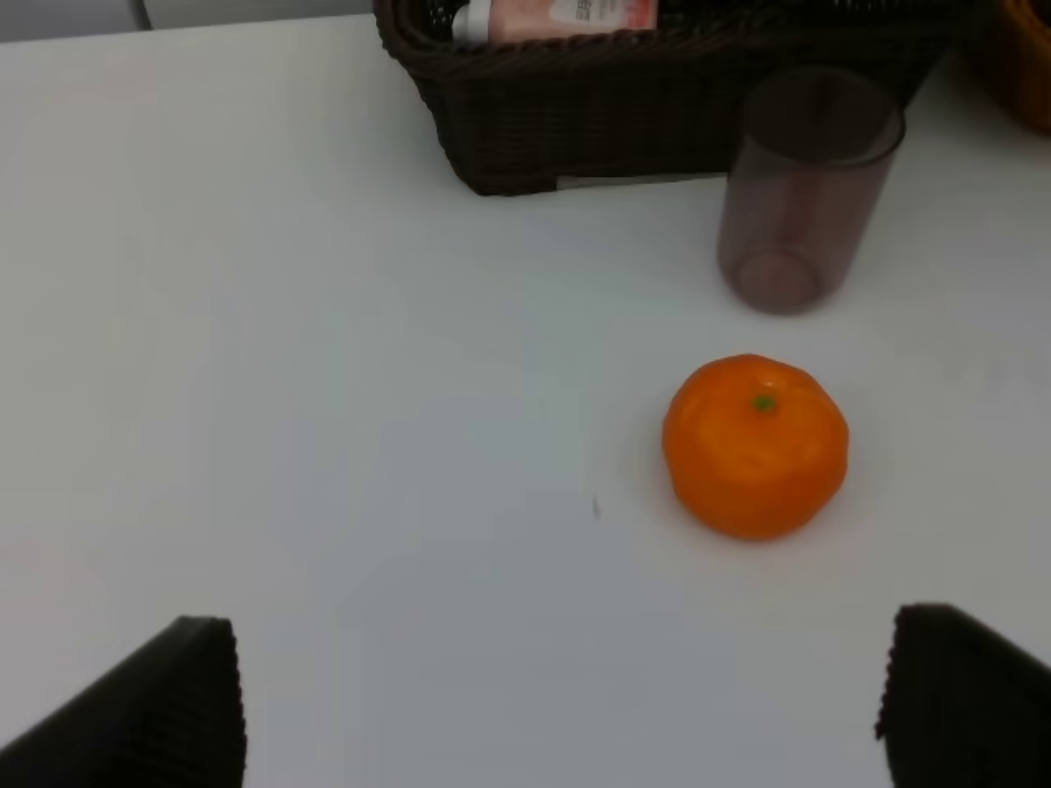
Jaw opening for the orange? Roughly is fine. Use a full sentence.
The real-world width of the orange is close to 7 centimeters.
How far is the cup @ x=805, y=187 to the orange @ x=756, y=445? Roughly is fine. Use a full sentence.
The direct distance between the cup and the orange works out to 12 centimeters.
what is distance of the orange to the camera
Roughly is fine. Use a full sentence.
As far as I can tell, the orange is 39 centimeters from the camera.
What's the actual width across the cup? Roughly is fine. Use a full sentence.
A grasp on the cup requires a jaw opening of about 7 centimeters.
longest dimension the cup
Roughly is fine. Use a full sentence.
Measured along its longest side, the cup is about 12 centimeters.
